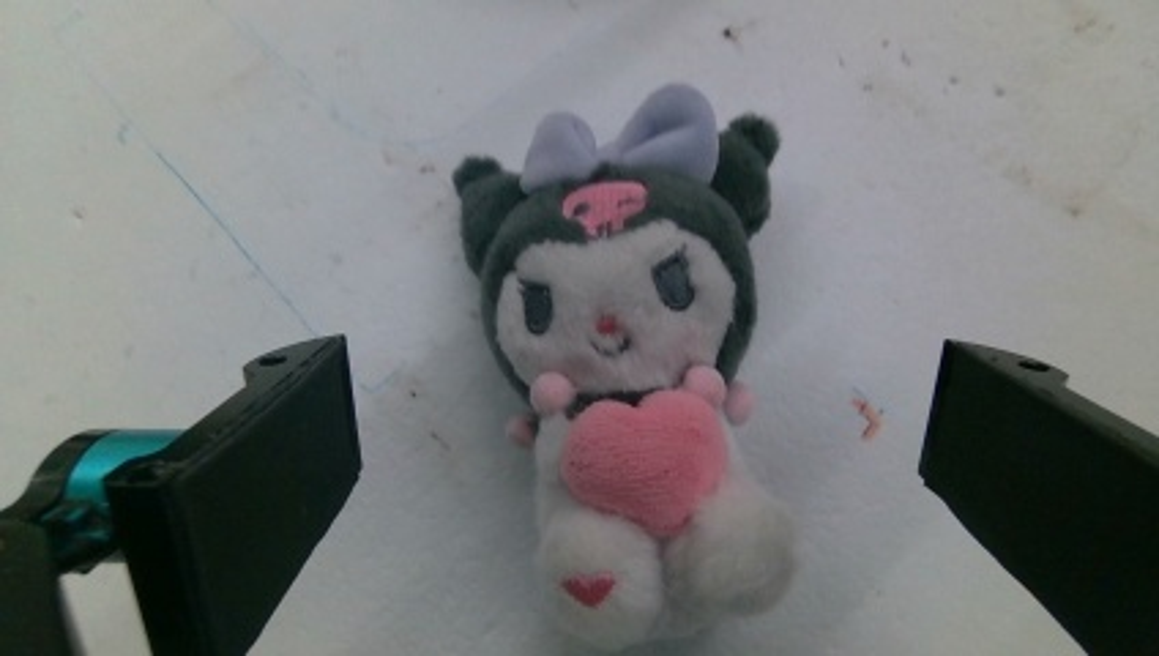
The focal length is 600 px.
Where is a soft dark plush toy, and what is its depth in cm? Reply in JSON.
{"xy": [605, 236], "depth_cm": 12.4}
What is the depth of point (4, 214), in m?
0.204
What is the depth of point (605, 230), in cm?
12.5
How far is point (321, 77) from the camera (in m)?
0.215
